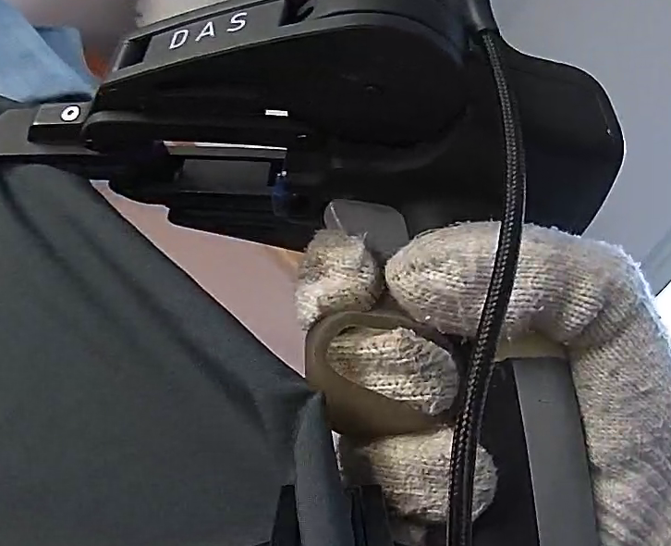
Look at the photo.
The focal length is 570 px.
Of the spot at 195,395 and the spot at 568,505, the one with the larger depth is the spot at 195,395.
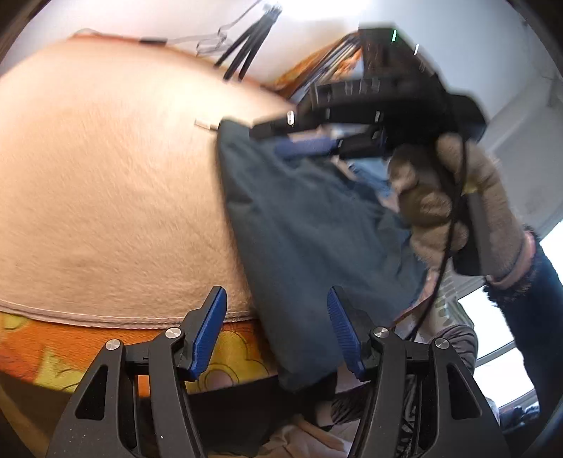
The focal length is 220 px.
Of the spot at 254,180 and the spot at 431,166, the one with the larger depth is the spot at 254,180.
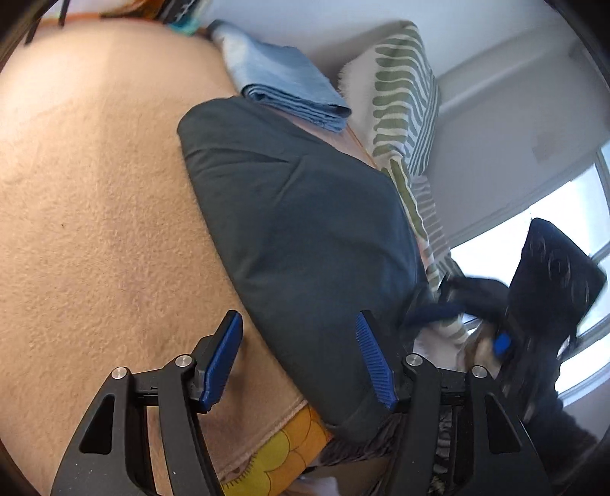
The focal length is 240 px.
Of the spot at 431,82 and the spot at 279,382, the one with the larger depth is the spot at 431,82.
